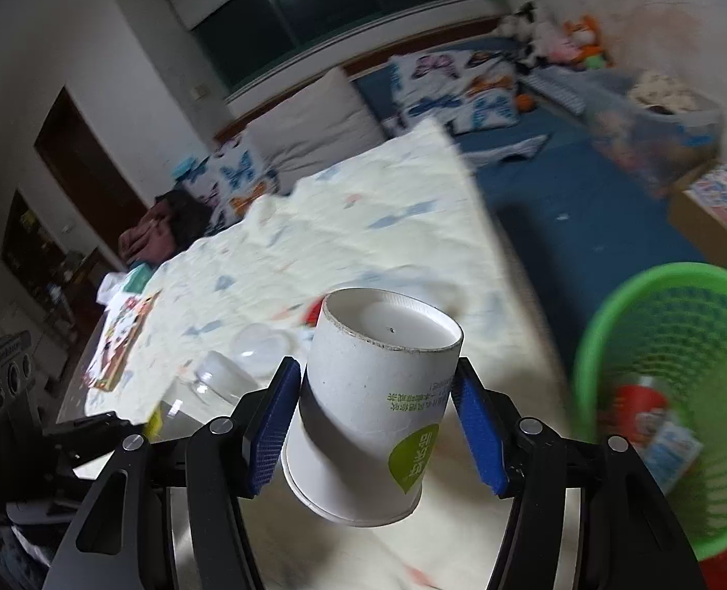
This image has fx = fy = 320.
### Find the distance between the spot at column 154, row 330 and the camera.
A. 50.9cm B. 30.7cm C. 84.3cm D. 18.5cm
A.

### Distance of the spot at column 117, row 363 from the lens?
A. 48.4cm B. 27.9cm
A.

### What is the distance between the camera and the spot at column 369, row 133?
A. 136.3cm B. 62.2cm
A.

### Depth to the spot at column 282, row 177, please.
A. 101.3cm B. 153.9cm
B.

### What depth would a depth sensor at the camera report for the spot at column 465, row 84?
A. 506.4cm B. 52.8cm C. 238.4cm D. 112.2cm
D.

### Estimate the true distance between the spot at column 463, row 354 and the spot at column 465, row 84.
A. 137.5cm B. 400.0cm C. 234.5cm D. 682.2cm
A.

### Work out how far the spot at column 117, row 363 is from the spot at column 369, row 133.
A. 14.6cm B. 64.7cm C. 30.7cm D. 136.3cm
D.

